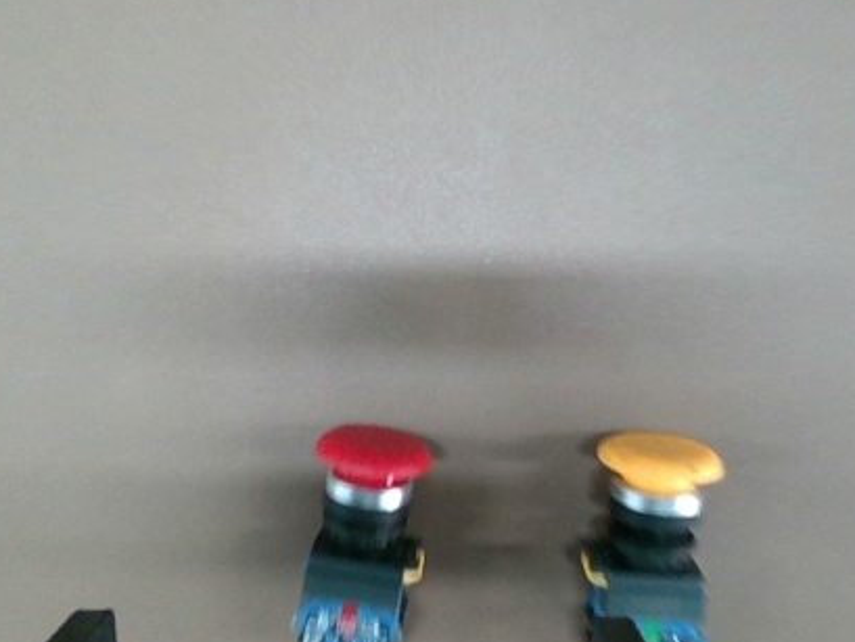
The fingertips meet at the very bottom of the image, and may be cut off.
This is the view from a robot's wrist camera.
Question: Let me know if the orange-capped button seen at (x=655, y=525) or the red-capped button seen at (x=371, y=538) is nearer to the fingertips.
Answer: Should be the red-capped button.

